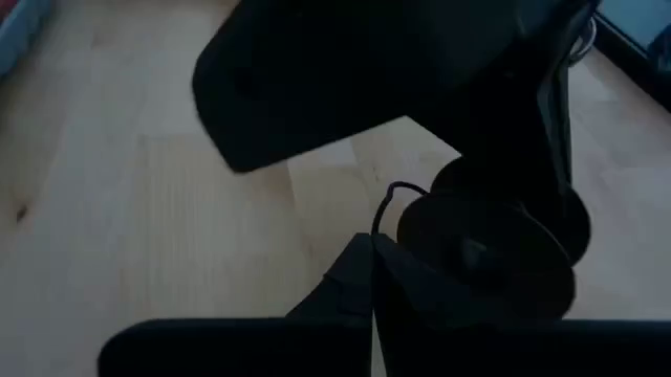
Tell me the distance from the camera to the spot at 635,105. That's 30.3 cm.
What's the camera depth reading for the spot at 22,136? Its depth is about 19.3 cm.
Of the spot at 374,279 and the spot at 114,183, which lies nearer to the camera? The spot at 374,279 is closest.
Which of the two, the spot at 230,152 or the spot at 232,279, is further from the camera? The spot at 232,279 is the farther one.
Tell me the distance from the viewpoint to the spot at 611,17. It's 35.9 cm away.
